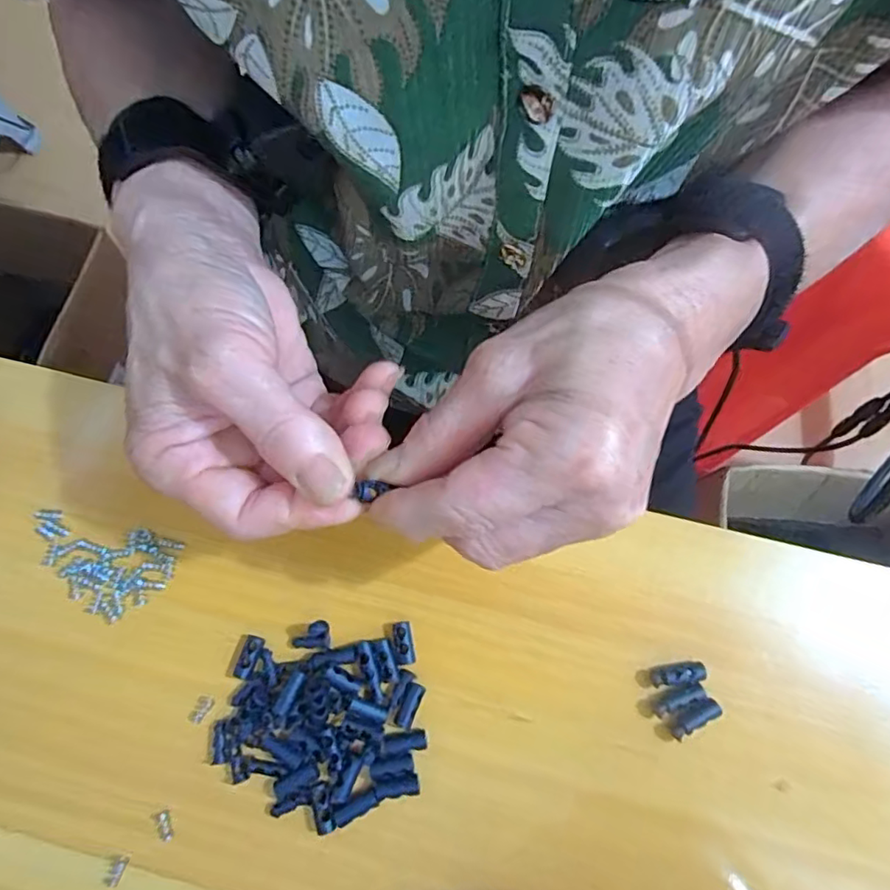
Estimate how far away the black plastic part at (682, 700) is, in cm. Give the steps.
Endpoints: (652, 711), (702, 686)
Physical size: about 2.4 cm
Size in pixels = sqrt((702 - 652)^2 + (711 - 686)^2) = 56 px
Focal length: about 570 px
Depth = focal length * physical size / size in pixels = 570 * 2.4 / 56 = 24.4 cm
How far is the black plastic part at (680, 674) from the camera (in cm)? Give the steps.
Endpoints: (648, 679), (706, 669)
Physical size: about 2.6 cm
Size in pixels = sqrt((706 - 648)^2 + (679 - 669)^2) = 59 px
Depth = focal length * physical size / size in pixels = 570 * 2.6 / 59 = 25.1 cm
